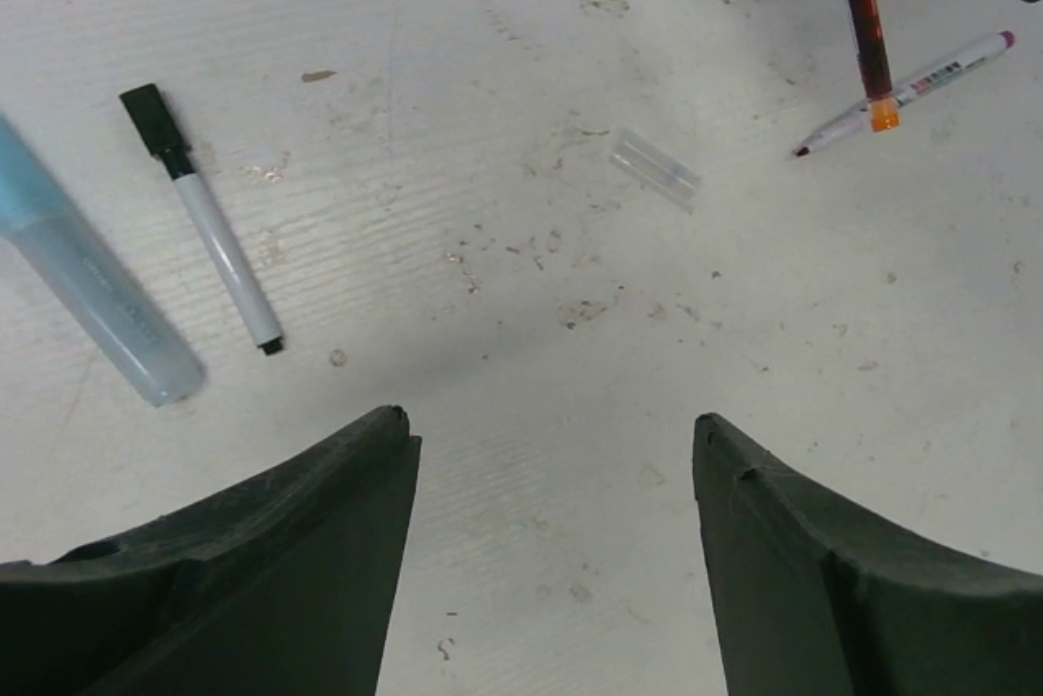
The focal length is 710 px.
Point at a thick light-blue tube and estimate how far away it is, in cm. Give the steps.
Location: (56, 253)
Edges: (38, 272), (91, 225)
Span in pixels = sqrt((91 - 38)**2 + (272 - 225)**2) = 71 px
Actual span ~ 2.4 cm
Distance = focal length * actual span / span in pixels = 710 * 2.4 / 71 = 24.0 cm
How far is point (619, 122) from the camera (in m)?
0.305
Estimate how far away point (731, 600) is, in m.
0.112
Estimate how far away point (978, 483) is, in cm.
36.6
